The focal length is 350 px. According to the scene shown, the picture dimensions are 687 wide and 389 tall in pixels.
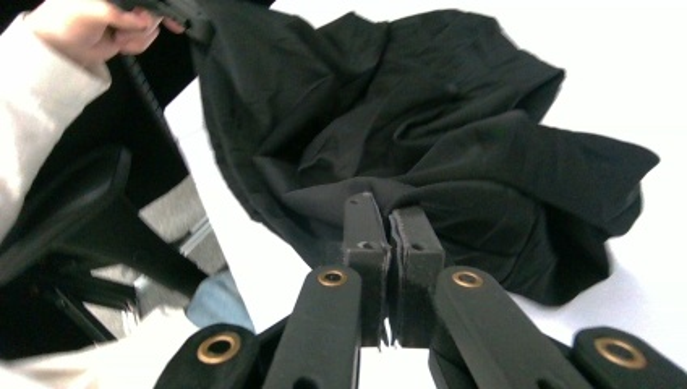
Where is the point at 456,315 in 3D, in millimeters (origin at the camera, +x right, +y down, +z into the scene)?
(20, 21, 61)

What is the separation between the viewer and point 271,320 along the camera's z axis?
0.276m

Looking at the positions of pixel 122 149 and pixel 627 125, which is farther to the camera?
pixel 122 149

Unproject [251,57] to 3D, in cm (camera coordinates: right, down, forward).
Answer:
(-6.6, -10.0, 25.6)

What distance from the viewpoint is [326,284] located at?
0.069 meters

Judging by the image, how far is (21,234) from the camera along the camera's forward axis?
0.440m

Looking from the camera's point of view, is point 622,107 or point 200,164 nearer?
point 622,107

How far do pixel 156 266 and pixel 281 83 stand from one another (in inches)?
16.99

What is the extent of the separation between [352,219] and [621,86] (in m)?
0.228

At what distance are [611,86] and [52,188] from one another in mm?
608

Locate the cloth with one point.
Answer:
[438,130]

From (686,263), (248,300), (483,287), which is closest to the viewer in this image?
(483,287)

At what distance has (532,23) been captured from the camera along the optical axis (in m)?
0.276

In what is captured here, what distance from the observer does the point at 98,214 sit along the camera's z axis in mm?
454

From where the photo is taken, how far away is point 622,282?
0.178 m

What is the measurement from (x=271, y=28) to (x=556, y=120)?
21.0 cm

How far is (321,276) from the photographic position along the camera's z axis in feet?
0.235

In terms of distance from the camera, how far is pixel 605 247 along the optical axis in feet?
0.588
